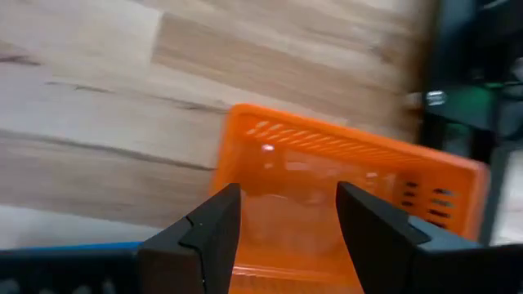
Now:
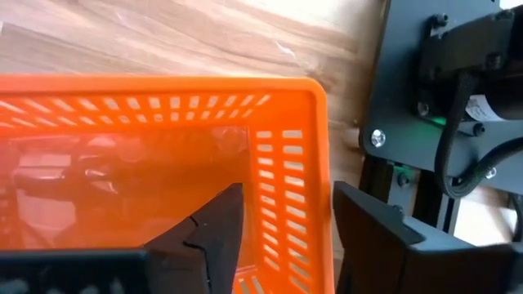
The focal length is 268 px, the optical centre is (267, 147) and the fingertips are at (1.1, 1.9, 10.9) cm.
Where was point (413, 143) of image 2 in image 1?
[468, 103]
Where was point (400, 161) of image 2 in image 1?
[456, 118]
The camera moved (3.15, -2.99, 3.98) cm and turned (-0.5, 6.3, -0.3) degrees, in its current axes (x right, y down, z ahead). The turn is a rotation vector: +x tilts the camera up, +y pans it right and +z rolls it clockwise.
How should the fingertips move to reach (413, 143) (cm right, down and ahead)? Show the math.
In image 1: (468, 103)
Lens distortion: small
Corrected for the turn = (468, 103) rotated by (0.5, -6.3, 0.3) degrees = (426, 105)
Shift in y = 105 − 143 = -38 px
Pixels from centre = 105 − 147 = -42 px
Depth = (focal length × move down − pixels from centre × move ahead) / shift = (268 × (-2.99) − (-42) × 3.98) / (-38) = (-801.32 − (-167.16)) / (-38) = -634.16 / (-38) = 16.7 cm
Right of the camera = (x − centre x) × depth / focal length = (413 − 267) × 16.7 / 268 = 9.1 cm
Down from the camera = (y − centre y) × depth / focal length = (143 − 147) × 16.7 / 268 = -0.2 cm
Offset = (right, down, depth) − fingertips = (9.1, -0.2, 16.7) − (1.1, 1.9, 10.9) = (8.0, -2.1, 5.8) cm
Would the fingertips close on that exact spot? no
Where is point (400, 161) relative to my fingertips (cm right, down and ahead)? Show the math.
In image 1: (456, 118)
Lens distortion: small
Corrected for the turn = (456, 118) rotated by (0.5, -6.3, 0.3) degrees = (415, 118)
Shift in y = 118 − 161 = -43 px
Pixels from centre = 118 − 147 = -29 px
Depth = (focal length × move down − pixels from centre × move ahead) / shift = (268 × (-2.99) − (-29) × 3.98) / (-43) = (-801.32 − (-115.42)) / (-43) = -685.9 / (-43) = 16.0 cm
Right of the camera = (x − centre x) × depth / focal length = (400 − 267) × 16.0 / 268 = 7.9 cm
Down from the camera = (y − centre y) × depth / focal length = (161 − 147) × 16.0 / 268 = 0.8 cm
Offset = (right, down, depth) − fingertips = (7.9, 0.8, 16.0) − (1.1, 1.9, 10.9) = (6.8, -1.1, 5.1) cm
Would the fingertips close on that exact spot? no
